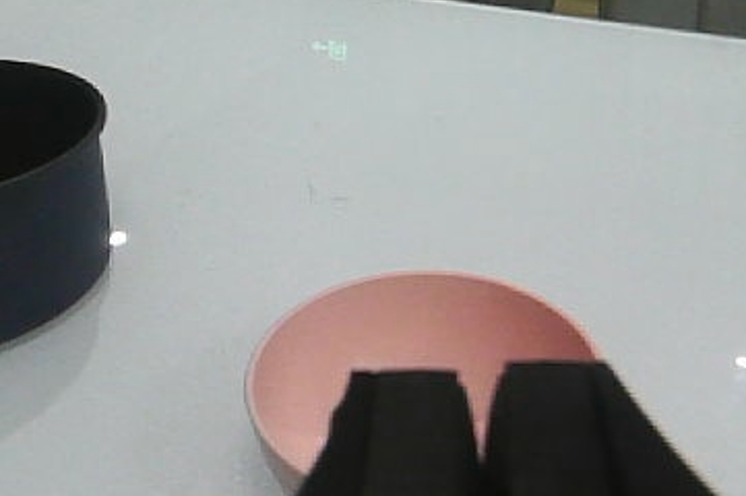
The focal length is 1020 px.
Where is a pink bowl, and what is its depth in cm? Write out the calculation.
Position in the image: (443, 321)
Edges: (249, 405), (574, 323)
Apparent span = √((574 - 249)² + (405 - 323)²) = 335 px
Real span ≈ 13.7 cm
Distance = focal length × real span / apparent span = 1020 × 13.7 / 335 = 41.7 cm
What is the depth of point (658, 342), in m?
0.503
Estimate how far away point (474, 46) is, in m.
0.867
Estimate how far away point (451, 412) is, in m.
0.097
